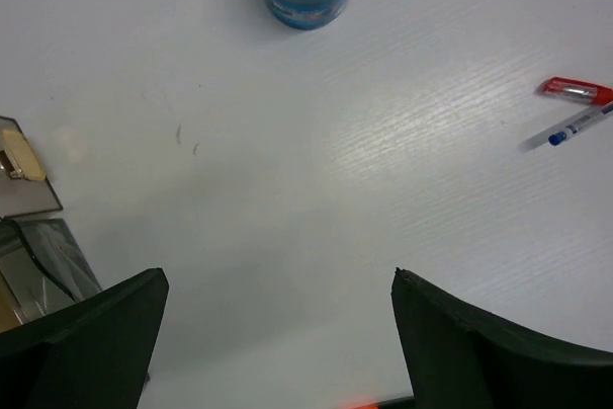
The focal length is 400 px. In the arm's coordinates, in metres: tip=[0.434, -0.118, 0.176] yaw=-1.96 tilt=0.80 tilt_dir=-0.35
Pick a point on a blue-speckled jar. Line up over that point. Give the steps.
Blue-speckled jar: at (303, 6)
Going straight down, the gripper lands at: (292, 239)
Gap right in the image ≈ 0.011 m
Gap up in the image ≈ 0.153 m
Image right, in the arm's axes = (cos(yaw), sin(yaw)) = (cos(-1.96), sin(-1.96)) = (-0.379, -0.925)
Image up, in the arm's axes = (-sin(yaw), cos(yaw)) = (0.925, -0.379)
Move = gap right · image right + gap up · image up = 0.011 · (-0.379, -0.925) + 0.153 · (0.925, -0.379) = (0.137, -0.068) m
New position = tip + move = (0.434, -0.118) + (0.137, -0.068) = (0.571, -0.186) m
Distance to move = √(0.137² + (-0.068)²) = 0.153 m
Lined up before moving (within 0.02 m)? 0.153 ≥ 0.02, so no
